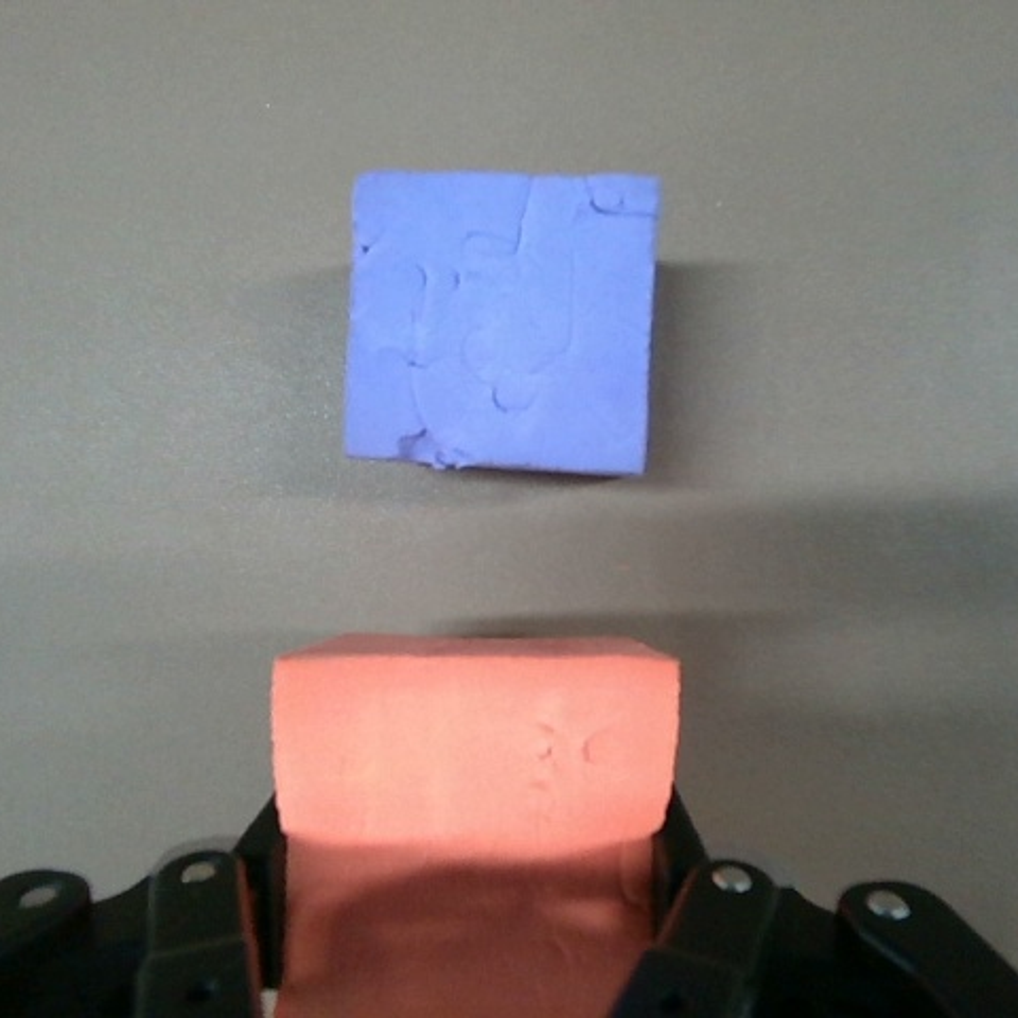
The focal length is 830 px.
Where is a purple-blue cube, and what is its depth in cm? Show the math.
Pixel: (501, 353)
Edges: (348, 311), (653, 327)
Span in pixels = √((653 − 348)² + (327 − 311)²) = 305 px
True span ≈ 6.1 cm
Depth = focal length × true span / span in pixels = 830 × 6.1 / 305 = 16.6 cm
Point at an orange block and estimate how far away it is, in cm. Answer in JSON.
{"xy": [471, 736], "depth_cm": 12.7}
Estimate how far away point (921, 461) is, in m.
0.215
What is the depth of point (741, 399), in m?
0.219
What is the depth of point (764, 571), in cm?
22.0
